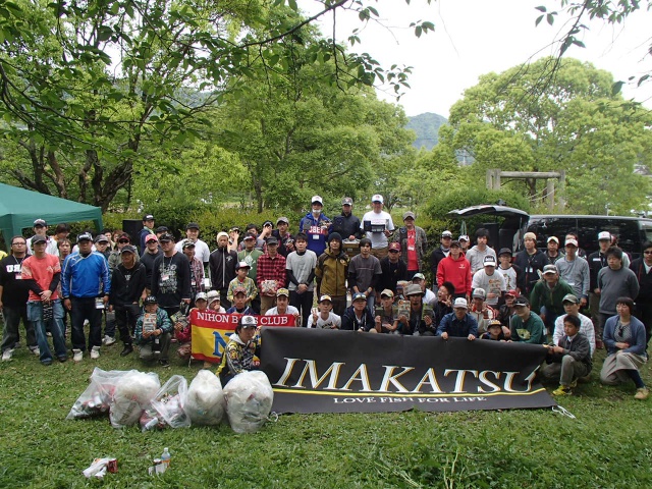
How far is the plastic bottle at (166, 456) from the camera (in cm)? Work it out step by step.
Edges: (163, 448), (169, 466)
True size ≈ 16.0 cm
Size in pixels = √((169 − 163)² + (466 − 448)²) = 19 px
Focal length ≈ 510 px
Distance from the camera = focal length × true size / size in pixels = 510 × 16.0 / 19 = 429.5 cm
